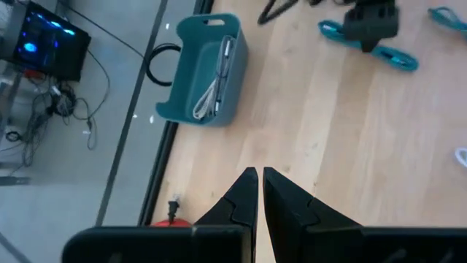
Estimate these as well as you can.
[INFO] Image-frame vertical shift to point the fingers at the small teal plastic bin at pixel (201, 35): up
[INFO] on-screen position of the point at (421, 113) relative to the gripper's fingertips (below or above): above
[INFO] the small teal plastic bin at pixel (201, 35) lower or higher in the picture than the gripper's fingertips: higher
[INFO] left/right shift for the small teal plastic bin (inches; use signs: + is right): -3.2
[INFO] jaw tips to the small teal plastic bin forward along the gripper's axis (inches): 16.8
